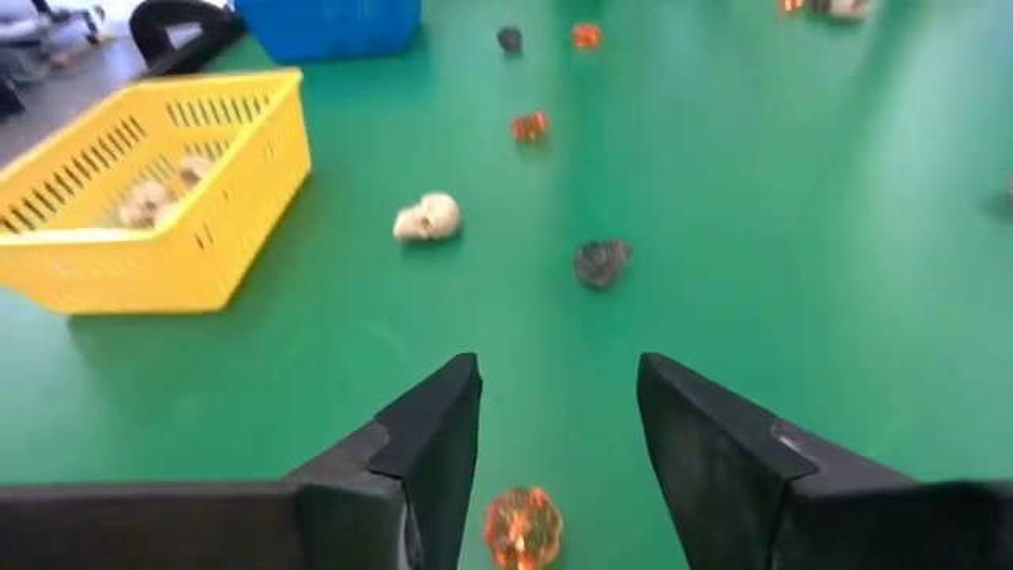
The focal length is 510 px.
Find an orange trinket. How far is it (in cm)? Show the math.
Pixel: (519, 524)
Opposite edges: (485, 528), (561, 528)
Span in pixels = 561 - 485 = 76 px
Physical span ~ 2.4 cm
Distance from the camera = focal length * physical span / span in pixels = 510 * 2.4 / 76 = 16.1 cm
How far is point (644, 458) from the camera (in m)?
0.178
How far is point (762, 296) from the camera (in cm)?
22.7
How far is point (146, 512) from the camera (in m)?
0.036
